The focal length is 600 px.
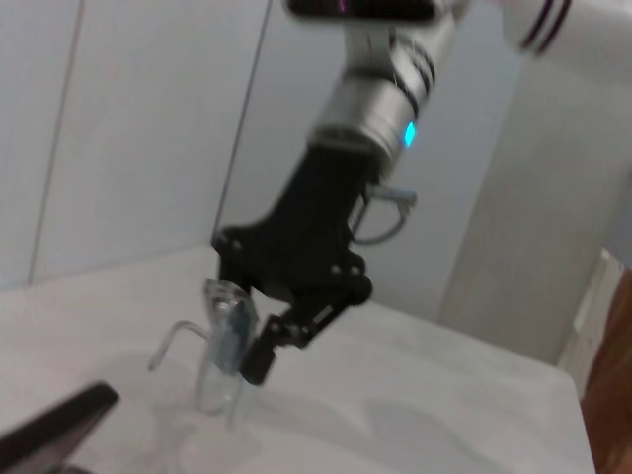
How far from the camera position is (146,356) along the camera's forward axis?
1.851ft

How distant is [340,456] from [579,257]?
168.9 centimetres

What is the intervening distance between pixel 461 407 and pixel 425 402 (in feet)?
0.143

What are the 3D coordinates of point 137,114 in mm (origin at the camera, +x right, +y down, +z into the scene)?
(-203, -149, 715)

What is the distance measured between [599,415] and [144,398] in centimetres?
108.1

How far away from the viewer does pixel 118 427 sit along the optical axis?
444 mm

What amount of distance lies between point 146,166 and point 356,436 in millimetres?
436

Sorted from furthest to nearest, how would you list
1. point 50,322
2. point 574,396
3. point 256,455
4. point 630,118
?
point 630,118
point 574,396
point 50,322
point 256,455

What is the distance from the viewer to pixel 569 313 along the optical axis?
2.010 meters

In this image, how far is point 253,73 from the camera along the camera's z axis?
0.935 metres

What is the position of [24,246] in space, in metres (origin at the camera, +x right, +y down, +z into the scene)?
(-0.289, 0.007, 0.615)

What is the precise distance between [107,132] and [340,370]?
1.208ft

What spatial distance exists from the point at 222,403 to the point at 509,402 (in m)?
0.352

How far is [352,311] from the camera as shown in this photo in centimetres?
86.1

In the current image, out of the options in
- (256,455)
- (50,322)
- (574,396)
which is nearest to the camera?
(256,455)

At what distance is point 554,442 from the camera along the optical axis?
0.619 m

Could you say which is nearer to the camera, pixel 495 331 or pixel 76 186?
pixel 76 186

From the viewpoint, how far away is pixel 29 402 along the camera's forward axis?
1.464 feet

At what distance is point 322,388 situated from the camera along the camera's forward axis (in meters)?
0.597

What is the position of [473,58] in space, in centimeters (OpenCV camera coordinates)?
(23.5, -26.0, 86.9)

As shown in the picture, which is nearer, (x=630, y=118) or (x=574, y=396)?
(x=574, y=396)

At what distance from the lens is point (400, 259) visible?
944 mm

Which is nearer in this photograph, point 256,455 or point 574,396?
point 256,455
